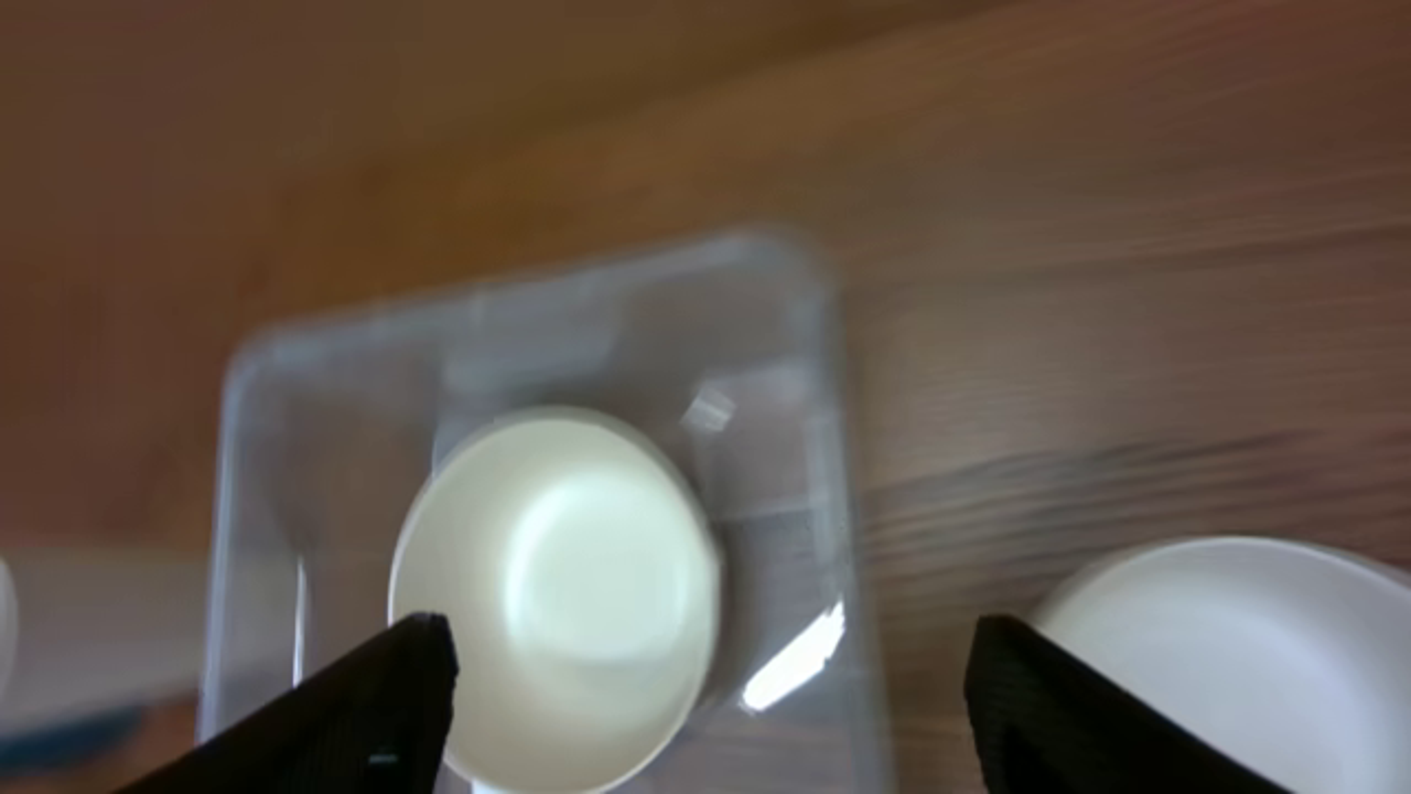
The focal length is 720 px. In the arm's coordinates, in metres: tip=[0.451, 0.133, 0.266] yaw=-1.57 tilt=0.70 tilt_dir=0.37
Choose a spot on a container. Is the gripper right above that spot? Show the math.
Container: pixel (677, 338)
Where the gripper would land: (863, 579)
Offset right in the picture: about -0.079 m
Offset up in the picture: about 0.113 m
Picture right, in the arm's axes = (cos(yaw), sin(yaw)) = (cos(-1.57), sin(-1.57)) = (0.001, -1.000)
Picture up, in the arm's axes = (-sin(yaw), cos(yaw)) = (1.000, 0.001)
Move = offset right * picture right + offset up * picture up = -0.079 * (0.001, -1.000) + 0.113 * (1.000, 0.001) = (0.113, 0.079) m
Goal = tip + move = (0.451, 0.133) + (0.113, 0.079) = (0.564, 0.212) m
Length of the move = sqrt(0.113^2 + 0.079^2) = 0.138 m
Lined up (within 0.02 m)? 0.138 >= 0.02, so no
